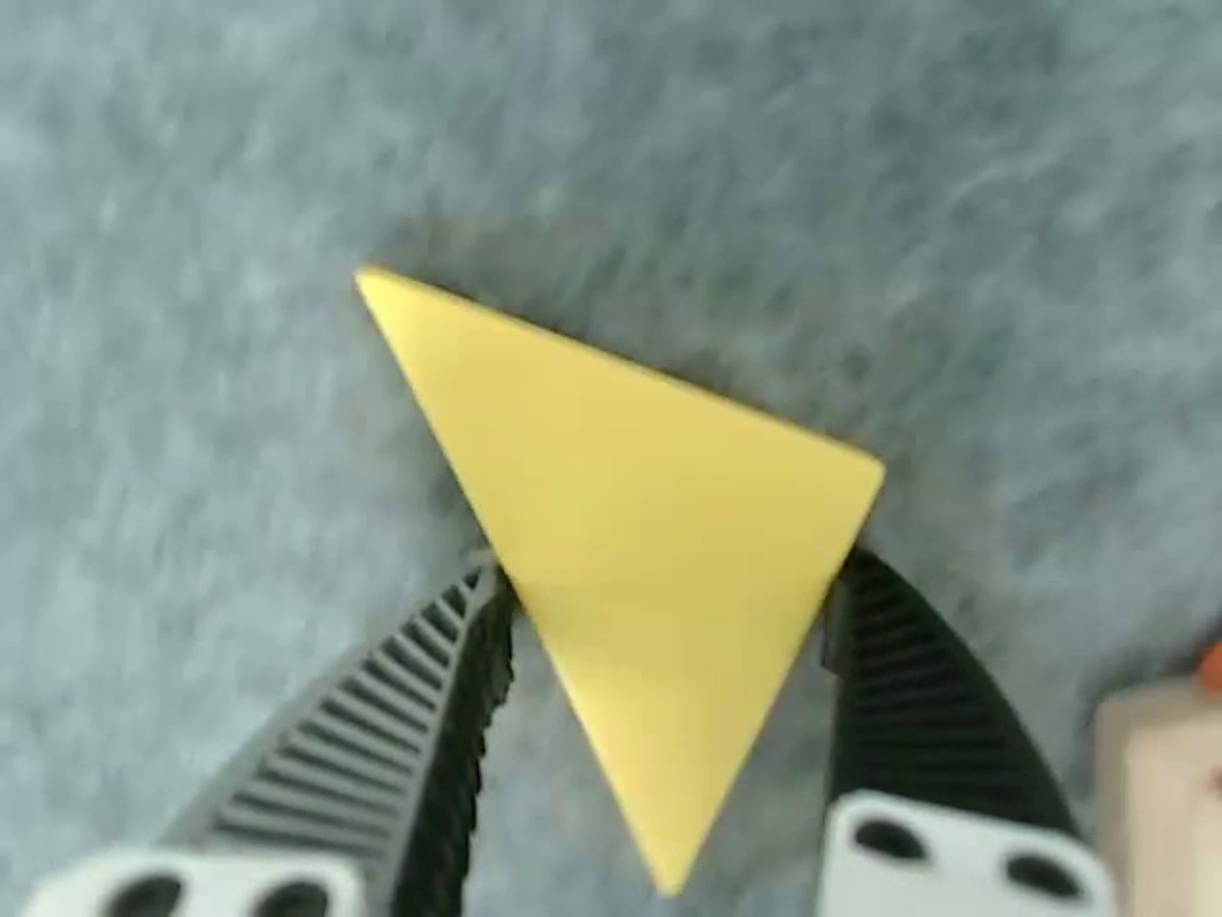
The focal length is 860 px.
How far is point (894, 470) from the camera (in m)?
0.128
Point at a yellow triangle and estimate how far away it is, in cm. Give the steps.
Position in the image: (673, 526)
Endpoints: (516, 583), (815, 434)
Size in pixels = √((815 − 516)² + (583 − 434)²) = 334 px
True size ≈ 4.7 cm
Distance = focal length × true size ÷ size in pixels = 860 × 4.7 ÷ 334 = 12.1 cm
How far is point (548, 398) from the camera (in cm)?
11.6
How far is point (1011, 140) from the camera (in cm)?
11.3
